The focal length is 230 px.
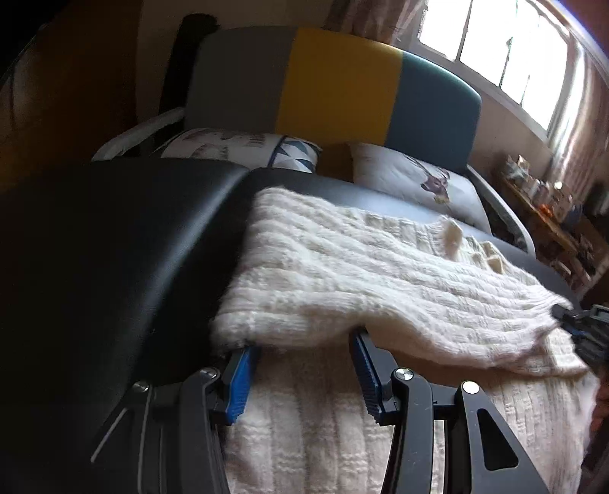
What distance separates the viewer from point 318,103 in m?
0.647

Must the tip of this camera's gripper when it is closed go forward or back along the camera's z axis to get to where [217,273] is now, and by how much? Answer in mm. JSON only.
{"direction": "forward", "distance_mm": 54}

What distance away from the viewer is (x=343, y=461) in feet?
0.308

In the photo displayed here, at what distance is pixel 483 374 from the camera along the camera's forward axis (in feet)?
0.444

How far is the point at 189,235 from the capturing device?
207 millimetres

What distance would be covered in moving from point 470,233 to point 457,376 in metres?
0.270

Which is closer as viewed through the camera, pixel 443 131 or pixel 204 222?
pixel 204 222

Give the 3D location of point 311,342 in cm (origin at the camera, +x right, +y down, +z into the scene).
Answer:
(0.4, 3.9, 11.3)

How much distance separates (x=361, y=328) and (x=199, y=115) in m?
0.917

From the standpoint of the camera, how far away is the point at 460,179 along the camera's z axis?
64.7 cm

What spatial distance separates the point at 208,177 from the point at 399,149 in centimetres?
69.9

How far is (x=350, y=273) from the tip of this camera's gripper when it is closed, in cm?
4.5

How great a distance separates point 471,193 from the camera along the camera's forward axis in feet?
2.036

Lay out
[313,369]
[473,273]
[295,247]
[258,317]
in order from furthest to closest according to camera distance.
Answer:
[473,273], [295,247], [313,369], [258,317]

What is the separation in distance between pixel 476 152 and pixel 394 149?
0.623 metres

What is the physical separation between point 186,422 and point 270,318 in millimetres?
64

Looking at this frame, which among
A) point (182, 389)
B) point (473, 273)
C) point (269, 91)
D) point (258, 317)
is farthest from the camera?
point (269, 91)

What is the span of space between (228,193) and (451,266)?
25.9 cm

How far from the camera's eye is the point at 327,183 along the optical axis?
311 millimetres

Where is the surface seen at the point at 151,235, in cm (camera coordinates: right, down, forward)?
(-15.2, -2.9, 19.7)

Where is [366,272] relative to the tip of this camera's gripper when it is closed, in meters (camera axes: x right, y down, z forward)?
(0.042, -0.030, 0.026)

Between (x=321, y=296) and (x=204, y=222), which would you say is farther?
(x=204, y=222)

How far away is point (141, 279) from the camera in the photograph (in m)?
0.163

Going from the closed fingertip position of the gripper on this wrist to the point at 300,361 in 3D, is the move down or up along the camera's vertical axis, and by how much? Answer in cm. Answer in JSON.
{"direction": "down", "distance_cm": 2.2}

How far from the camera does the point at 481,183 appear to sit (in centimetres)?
63.8

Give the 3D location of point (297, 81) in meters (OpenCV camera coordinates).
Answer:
(-0.021, -0.609, 0.604)

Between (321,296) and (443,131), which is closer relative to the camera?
(321,296)
